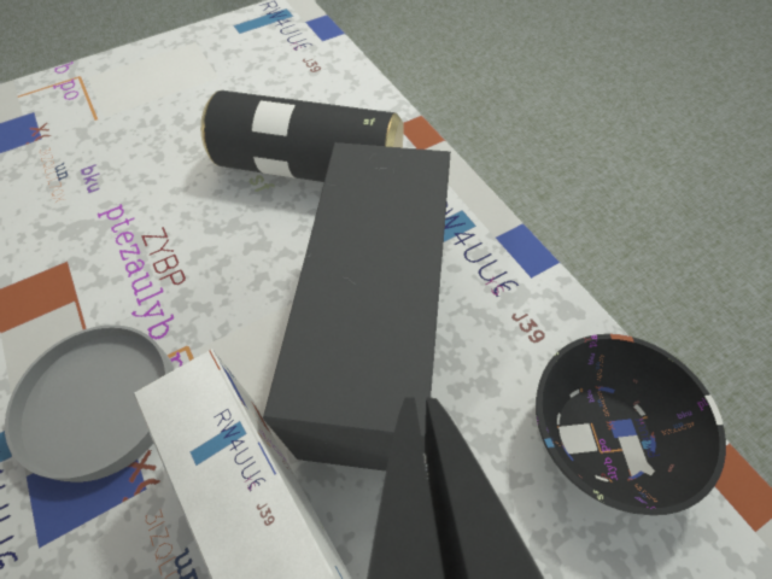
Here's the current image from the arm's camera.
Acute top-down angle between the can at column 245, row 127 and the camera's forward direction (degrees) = 76 degrees
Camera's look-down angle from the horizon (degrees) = 59 degrees
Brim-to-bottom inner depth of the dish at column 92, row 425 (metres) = 0.010 m
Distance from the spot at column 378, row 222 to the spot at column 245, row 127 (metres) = 0.143 m
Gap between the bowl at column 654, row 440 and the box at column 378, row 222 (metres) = 0.052 m
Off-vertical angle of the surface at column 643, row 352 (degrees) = 15 degrees
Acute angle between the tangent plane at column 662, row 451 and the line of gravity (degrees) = 40 degrees
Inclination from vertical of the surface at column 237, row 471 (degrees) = 90 degrees
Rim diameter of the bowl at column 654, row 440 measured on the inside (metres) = 0.081 m
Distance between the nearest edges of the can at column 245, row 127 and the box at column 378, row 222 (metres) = 0.022 m
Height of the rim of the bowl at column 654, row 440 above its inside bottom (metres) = 0.031 m
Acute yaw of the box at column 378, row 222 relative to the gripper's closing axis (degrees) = 84 degrees
